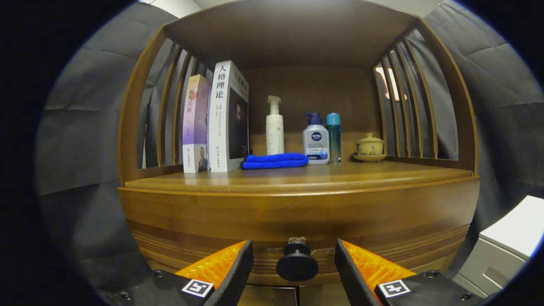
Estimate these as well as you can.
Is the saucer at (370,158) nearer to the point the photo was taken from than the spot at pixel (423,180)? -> No.
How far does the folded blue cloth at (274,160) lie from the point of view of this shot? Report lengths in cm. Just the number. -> 36.4
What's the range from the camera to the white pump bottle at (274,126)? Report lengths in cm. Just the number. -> 42.3
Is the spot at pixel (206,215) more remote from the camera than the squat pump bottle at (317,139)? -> No.
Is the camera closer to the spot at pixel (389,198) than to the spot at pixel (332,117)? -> Yes.
